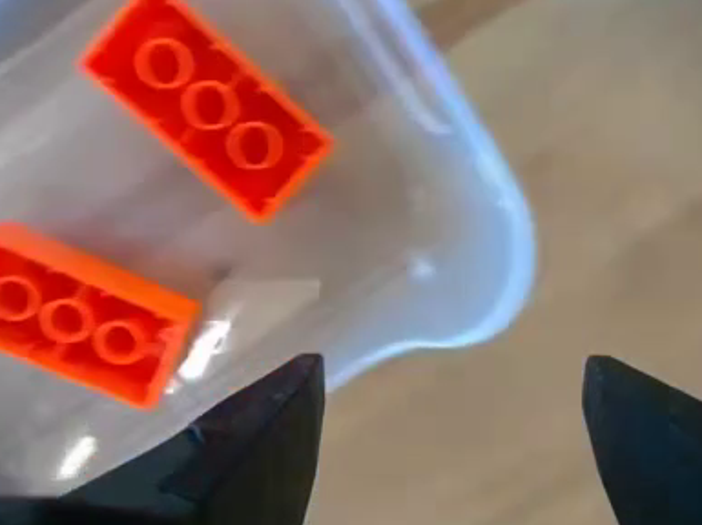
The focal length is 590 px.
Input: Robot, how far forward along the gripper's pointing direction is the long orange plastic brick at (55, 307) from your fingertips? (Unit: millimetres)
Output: 61 millimetres
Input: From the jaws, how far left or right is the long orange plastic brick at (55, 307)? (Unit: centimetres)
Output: 11.4 centimetres to the left
